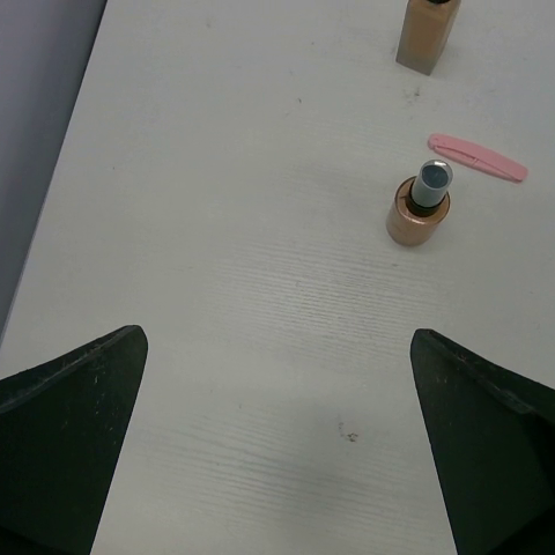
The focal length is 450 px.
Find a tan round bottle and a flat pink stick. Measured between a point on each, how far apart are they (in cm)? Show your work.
Tan round bottle: at (412, 222), depth ≈ 29.7 cm
Flat pink stick: at (476, 160), depth ≈ 35.1 cm
Difference across the image ≈ 8.6 cm
Depth difference = 35.1 - 29.7 = 5.4 cm
Straight-line distance = √(difference across the image² + depth difference²) = √(8.6² + 5.4²) = 10.2 cm
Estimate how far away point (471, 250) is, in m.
0.339
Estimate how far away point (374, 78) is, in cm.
37.0
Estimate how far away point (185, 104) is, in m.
0.380
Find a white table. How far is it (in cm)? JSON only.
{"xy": [219, 288], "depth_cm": 34.9}
